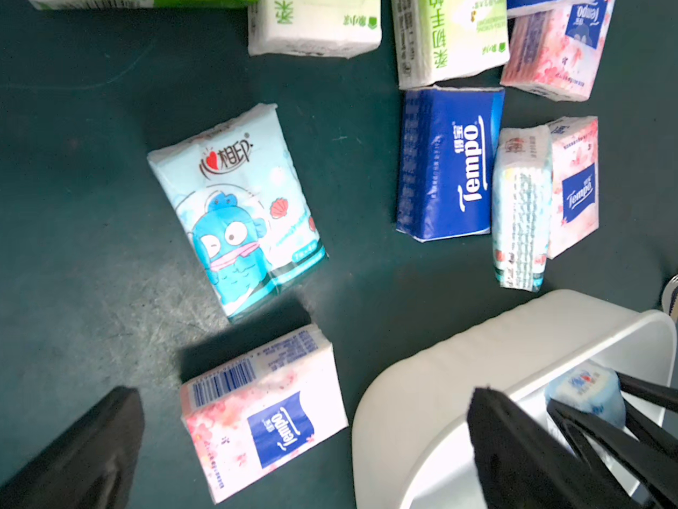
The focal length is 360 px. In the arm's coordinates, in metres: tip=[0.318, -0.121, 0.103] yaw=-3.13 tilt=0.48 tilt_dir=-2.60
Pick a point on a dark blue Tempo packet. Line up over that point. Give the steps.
Dark blue Tempo packet: pixel (450, 119)
Going straight down, the gripper lands at: (244, 302)
Offset right in the image ≈ 0.104 m
Offset up in the image ≈ 0.070 m
Image right, in the arm's axes = (cos(yaw), sin(yaw)) = (cos(-3.13), sin(-3.13)) = (-1.000, -0.012)
Image up, in the arm's axes = (-sin(yaw), cos(yaw)) = (0.012, -1.000)
Move = offset right × image right + offset up × image up = 0.104 × (-1.000, -0.012) + 0.070 × (0.012, -1.000) = (-0.103, -0.071) m
Goal = tip + move = (0.318, -0.121) + (-0.103, -0.071) = (0.215, -0.192) m
Distance to move = √((-0.103)² + (-0.071)²) = 0.125 m
Lined up already (within 0.02 m)? 0.125 ≥ 0.02, so no
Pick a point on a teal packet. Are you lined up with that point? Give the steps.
Teal packet: pixel (228, 177)
Going straight down, the gripper lands at: (244, 302)
Offset right in the image ≈ -0.004 m
Offset up in the image ≈ 0.050 m
Image right, in the arm's axes = (cos(yaw), sin(yaw)) = (cos(-3.13), sin(-3.13)) = (-1.000, -0.012)
Image up, in the arm's axes = (-sin(yaw), cos(yaw)) = (0.012, -1.000)
Move = offset right × image right + offset up × image up = -0.004 × (-1.000, -0.012) + 0.050 × (0.012, -1.000) = (0.005, -0.050) m
Goal = tip + move = (0.318, -0.121) + (0.005, -0.050) = (0.323, -0.171) m
Distance to move = √(0.005² + (-0.050)²) = 0.050 m
Lined up (within 0.02 m)? 0.050 ≥ 0.02, so no
